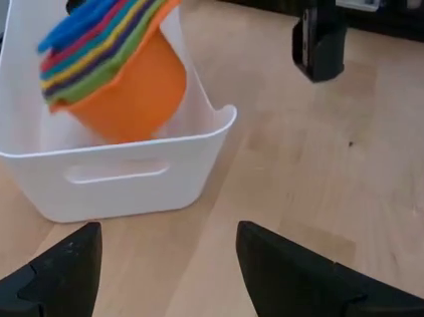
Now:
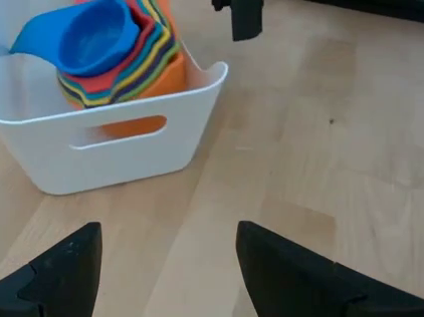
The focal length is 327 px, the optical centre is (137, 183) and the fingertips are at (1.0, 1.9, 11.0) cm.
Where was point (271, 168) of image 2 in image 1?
[289, 190]
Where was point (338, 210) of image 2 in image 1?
[358, 235]
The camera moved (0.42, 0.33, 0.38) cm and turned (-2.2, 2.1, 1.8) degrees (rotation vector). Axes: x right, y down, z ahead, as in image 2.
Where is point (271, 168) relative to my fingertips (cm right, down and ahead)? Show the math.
Match in image 1: (289, 190)
Lens distortion: small
Without the rotation = (289, 190) rotated by (2.2, -2.1, -1.8) degrees = (275, 173)
Parallax in y = 173 - 168 = 5 px, too small to triangulate
Estimated depth ≈ 23.9 cm
Right of the camera = (x - centre x) · depth / focal length = (271 - 137) · 23.9 / 327 = 9.8 cm
Down from the camera = (y - centre y) · depth / focal length = (168 - 183) · 23.9 / 327 = -1.1 cm
Offset = (right, down, depth) - fingertips = (9.8, -1.1, 23.9) - (1.0, 1.9, 11.0) = (8.8, -3.0, 12.9) cm
Between the fingers? no
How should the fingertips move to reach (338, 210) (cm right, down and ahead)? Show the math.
Match in image 1: (358, 235)
Lens distortion: small
Without the rotation = (358, 235) rotated by (2.2, -2.1, -1.8) degrees = (341, 215)
Parallax in y = 215 - 210 = 5 px, too small to triangulate
Estimated depth ≈ 21.8 cm
Right of the camera = (x - centre x) · depth / focal length = (338 - 137) · 21.8 / 327 = 13.4 cm
Down from the camera = (y - centre y) · depth / focal length = (210 - 183) · 21.8 / 327 = 1.8 cm
Offset = (right, down, depth) - fingertips = (13.4, 1.8, 21.8) - (1.0, 1.9, 11.0) = (12.4, -0.1, 10.8) cm
Between the fingers? no
